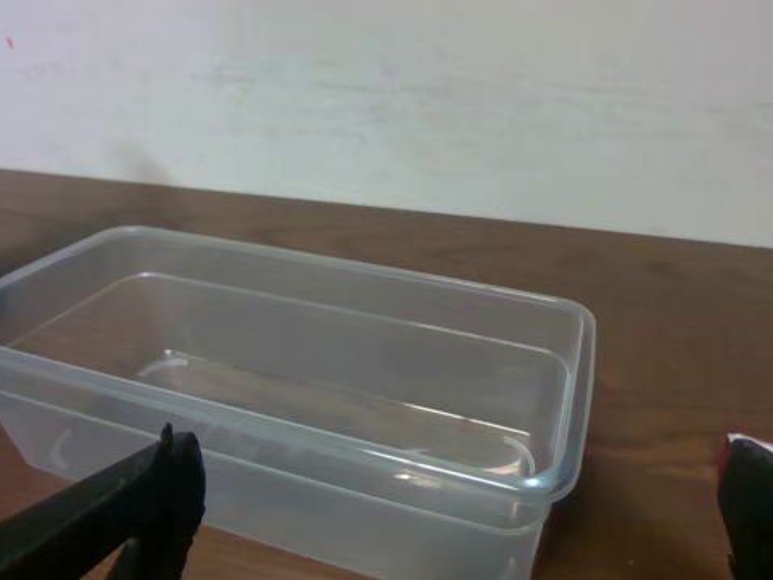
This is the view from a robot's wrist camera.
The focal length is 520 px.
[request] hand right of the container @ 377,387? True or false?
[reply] true
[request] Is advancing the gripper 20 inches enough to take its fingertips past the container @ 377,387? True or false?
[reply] true
